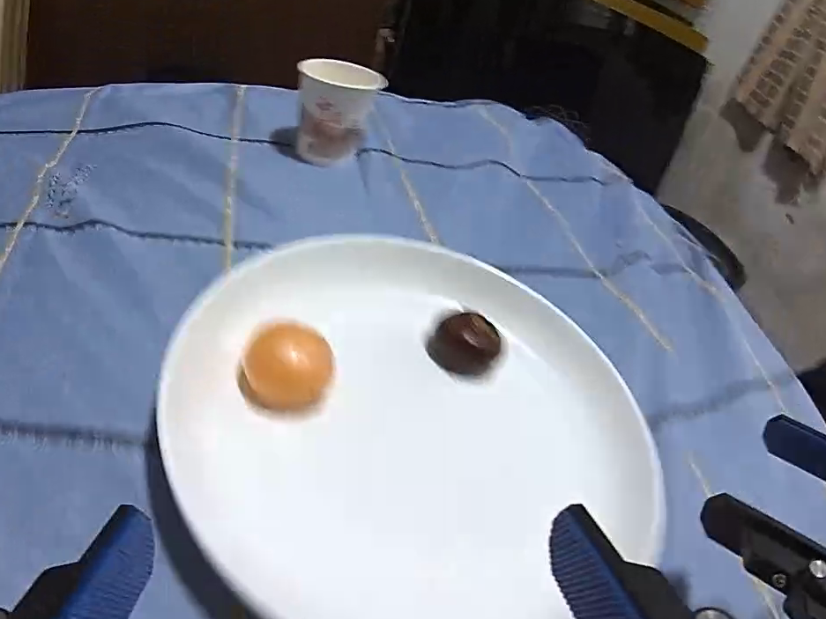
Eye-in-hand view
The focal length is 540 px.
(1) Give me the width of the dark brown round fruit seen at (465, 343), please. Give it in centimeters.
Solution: ~3.9 cm.
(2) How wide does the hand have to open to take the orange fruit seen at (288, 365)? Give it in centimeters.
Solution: ~4.4 cm.
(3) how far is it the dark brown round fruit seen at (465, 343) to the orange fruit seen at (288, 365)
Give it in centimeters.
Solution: ~10.5 cm.
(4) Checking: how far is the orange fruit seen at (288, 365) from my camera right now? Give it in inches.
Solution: ~9.9 in.
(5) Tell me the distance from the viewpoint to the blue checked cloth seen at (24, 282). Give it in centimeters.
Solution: ~29.2 cm.
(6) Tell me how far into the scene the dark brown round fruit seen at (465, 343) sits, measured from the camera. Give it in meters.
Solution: ~0.300 m.
